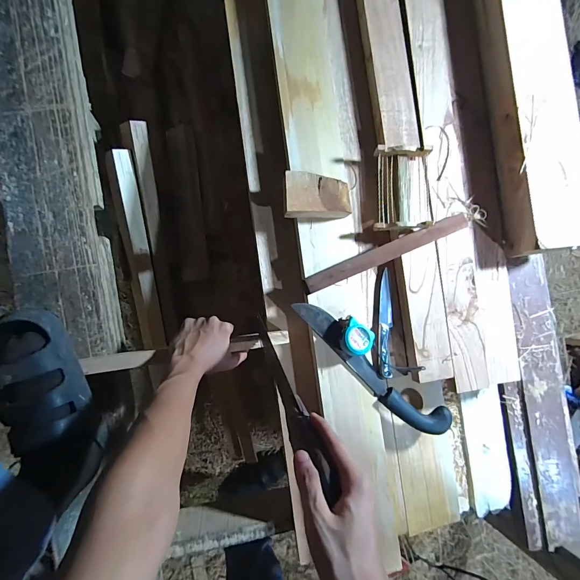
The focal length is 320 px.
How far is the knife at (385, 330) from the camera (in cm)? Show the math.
Edge pixels: (385, 267), (385, 378)
Actual span across the view: about 20.8 cm
Span in the image = 378 - 267 = 111 px
Distance = focal length * actual span / span in the image = 320 * 20.8 / 111 = 60.0 cm
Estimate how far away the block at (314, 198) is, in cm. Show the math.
Edge pixels: (284, 196), (350, 196)
Actual span across the view: about 11.8 cm
Span in the image = 350 - 284 = 66 px
Distance = focal length * actual span / span in the image = 320 * 11.8 / 66 = 57.2 cm
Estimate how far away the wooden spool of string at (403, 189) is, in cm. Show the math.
Edge pixels: (402, 145), (402, 234)
Actual span across the view: about 16.3 cm
Span in the image = 234 - 145 = 89 px
Distance = focal length * actual span / span in the image = 320 * 16.3 / 89 = 58.6 cm
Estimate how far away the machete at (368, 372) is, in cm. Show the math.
Edge pixels: (291, 305), (446, 431)
Actual span across the view: about 36.4 cm
Span in the image = sqrt((446 - 291)^2 + (431 - 305)^2) = 200 px
Distance = focal length * actual span / span in the image = 320 * 36.4 / 200 = 58.2 cm
